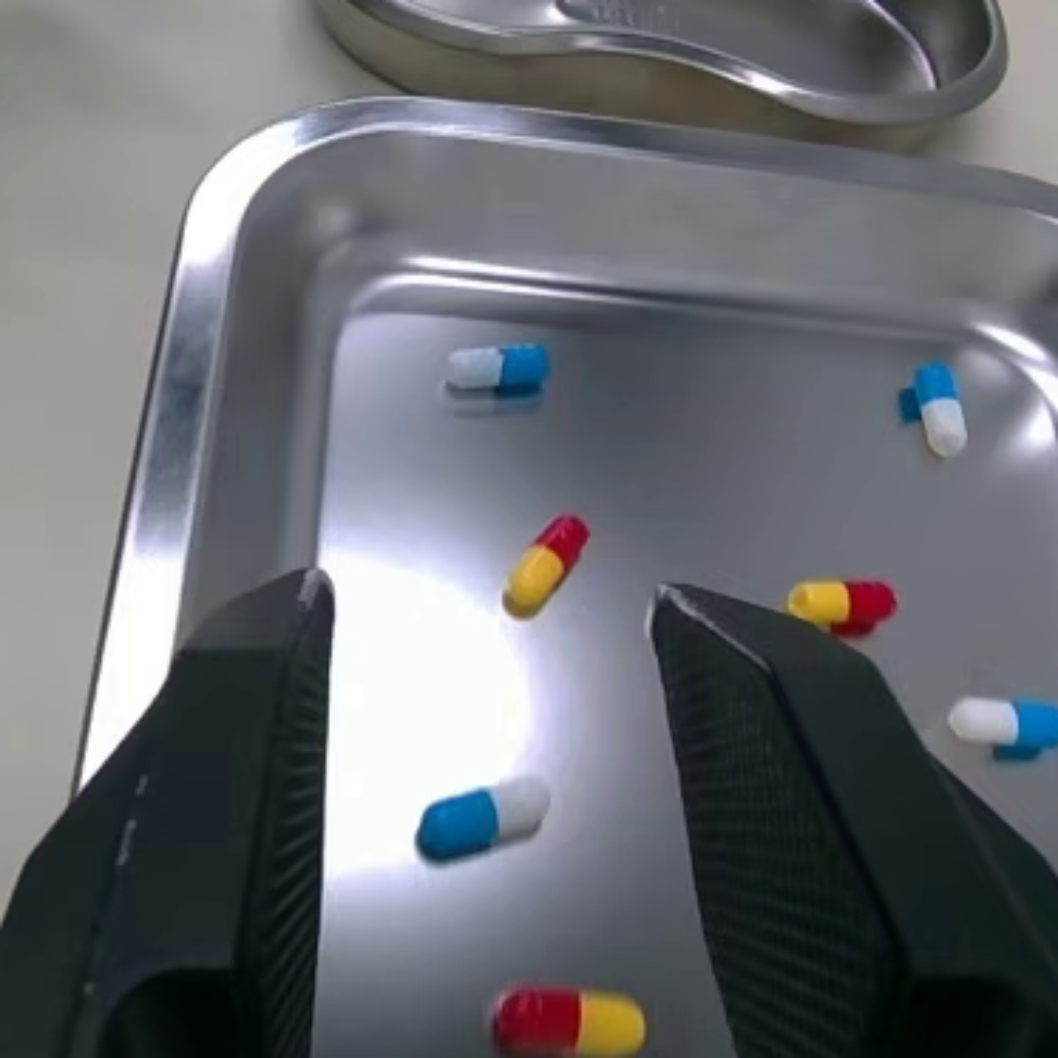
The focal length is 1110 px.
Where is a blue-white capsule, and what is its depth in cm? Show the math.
Pixel: (494, 367)
Endpoints: (449, 368), (548, 368)
Size in pixels = 548 - 449 = 99 px
True size ≈ 2.0 cm
Depth = focal length * true size / size in pixels = 1110 * 2.0 / 99 = 22.4 cm
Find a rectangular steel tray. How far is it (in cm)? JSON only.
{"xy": [733, 296], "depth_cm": 23.7}
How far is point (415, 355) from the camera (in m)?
0.23
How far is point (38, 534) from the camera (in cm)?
19.3
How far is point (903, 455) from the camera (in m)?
0.23
